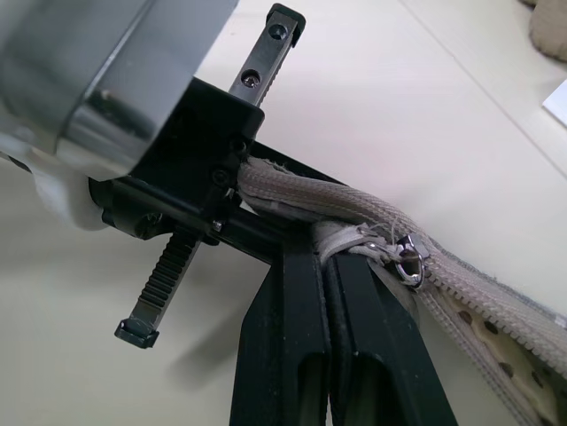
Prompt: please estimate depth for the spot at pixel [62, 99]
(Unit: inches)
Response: 2.8 inches

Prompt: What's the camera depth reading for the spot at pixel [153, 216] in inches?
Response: 4.0 inches

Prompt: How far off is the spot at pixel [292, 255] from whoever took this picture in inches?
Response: 2.9 inches

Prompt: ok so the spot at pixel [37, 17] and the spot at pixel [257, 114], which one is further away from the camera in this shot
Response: the spot at pixel [257, 114]

